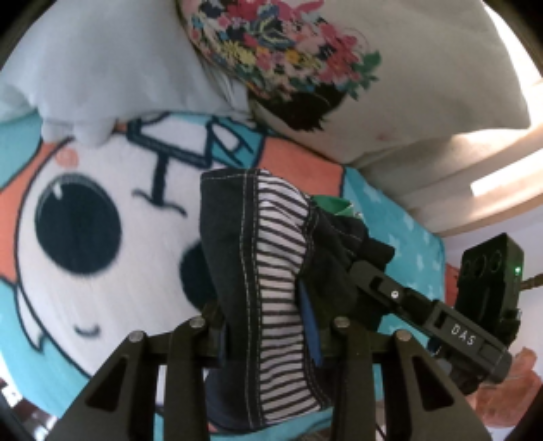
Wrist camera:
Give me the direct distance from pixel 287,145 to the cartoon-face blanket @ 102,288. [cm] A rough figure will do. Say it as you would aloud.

Twenty-five centimetres

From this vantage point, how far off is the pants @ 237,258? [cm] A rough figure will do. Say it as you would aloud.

Nine centimetres

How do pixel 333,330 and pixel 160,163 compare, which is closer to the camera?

Pixel 333,330

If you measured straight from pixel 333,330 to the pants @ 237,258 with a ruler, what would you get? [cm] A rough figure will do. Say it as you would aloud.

Five centimetres

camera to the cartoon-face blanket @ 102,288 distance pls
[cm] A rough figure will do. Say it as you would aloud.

Twelve centimetres

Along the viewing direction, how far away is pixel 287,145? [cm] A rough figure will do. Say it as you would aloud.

Twenty-five centimetres

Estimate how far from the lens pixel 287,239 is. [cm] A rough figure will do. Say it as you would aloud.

Ten centimetres

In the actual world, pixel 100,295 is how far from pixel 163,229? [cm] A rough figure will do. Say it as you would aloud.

Eight centimetres

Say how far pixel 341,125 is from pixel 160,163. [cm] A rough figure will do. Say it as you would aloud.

Seventeen centimetres

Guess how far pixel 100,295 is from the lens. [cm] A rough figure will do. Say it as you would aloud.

Twelve centimetres

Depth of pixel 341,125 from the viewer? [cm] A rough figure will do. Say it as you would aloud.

Seventeen centimetres

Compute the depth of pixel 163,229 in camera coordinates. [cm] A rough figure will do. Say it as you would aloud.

Sixteen centimetres

